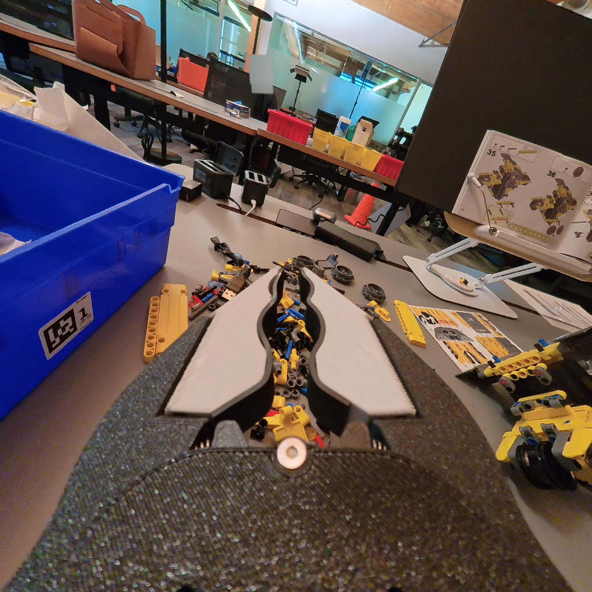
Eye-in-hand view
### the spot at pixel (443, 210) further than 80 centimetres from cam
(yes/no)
No.

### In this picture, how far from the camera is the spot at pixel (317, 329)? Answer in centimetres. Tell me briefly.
The spot at pixel (317, 329) sits 10.1 centimetres from the camera.

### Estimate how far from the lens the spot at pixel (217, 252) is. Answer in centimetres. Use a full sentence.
The spot at pixel (217, 252) appears at a camera distance of 35.0 centimetres.

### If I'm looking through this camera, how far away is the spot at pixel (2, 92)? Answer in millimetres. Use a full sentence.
The z-distance from the camera to the spot at pixel (2, 92) is 312 millimetres.

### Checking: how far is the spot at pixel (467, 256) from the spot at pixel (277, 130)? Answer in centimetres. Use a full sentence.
The real-world distance between the spot at pixel (467, 256) and the spot at pixel (277, 130) is approximately 359.8 centimetres.

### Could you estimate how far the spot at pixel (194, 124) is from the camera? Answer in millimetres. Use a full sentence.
The spot at pixel (194, 124) has a depth from the camera of 1485 millimetres.

